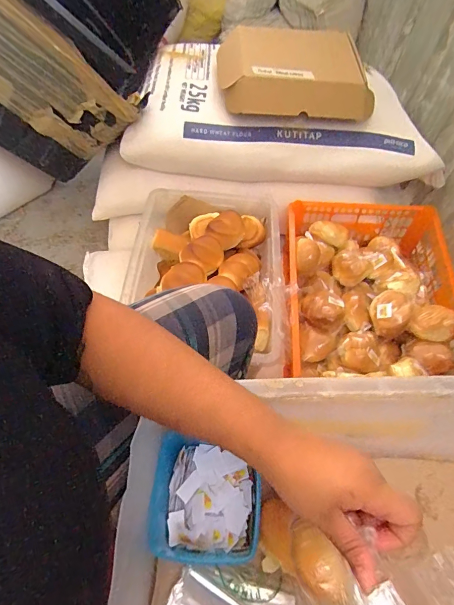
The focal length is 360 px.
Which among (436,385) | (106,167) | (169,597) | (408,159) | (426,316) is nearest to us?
(436,385)

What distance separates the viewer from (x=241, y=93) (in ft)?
2.473

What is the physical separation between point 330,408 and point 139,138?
0.680 m

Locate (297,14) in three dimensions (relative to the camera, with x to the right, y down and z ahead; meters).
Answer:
(0.256, -1.047, 1.311)

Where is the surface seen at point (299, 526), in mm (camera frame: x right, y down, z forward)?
(55, 171, 276)

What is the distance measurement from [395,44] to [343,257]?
817mm

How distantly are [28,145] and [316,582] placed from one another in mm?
934

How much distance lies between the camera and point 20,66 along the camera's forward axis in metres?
0.648

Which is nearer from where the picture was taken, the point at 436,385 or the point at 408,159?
the point at 436,385

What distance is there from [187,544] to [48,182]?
1030 millimetres

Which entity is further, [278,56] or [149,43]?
[149,43]

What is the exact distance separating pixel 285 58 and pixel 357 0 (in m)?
0.769

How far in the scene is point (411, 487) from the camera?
44.6 cm

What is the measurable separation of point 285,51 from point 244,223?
1.272ft

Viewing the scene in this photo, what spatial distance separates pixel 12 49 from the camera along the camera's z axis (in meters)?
0.624

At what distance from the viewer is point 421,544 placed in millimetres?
417

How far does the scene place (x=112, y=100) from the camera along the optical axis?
69.2 cm

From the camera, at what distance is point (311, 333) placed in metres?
0.676

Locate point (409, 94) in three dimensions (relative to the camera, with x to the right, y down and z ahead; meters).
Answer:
(0.514, -0.585, 1.013)

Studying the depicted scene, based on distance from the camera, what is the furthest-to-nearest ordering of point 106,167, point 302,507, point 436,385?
point 106,167
point 436,385
point 302,507

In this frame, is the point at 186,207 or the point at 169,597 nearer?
the point at 169,597

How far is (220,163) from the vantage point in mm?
803

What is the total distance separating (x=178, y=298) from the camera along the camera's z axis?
17.69 inches
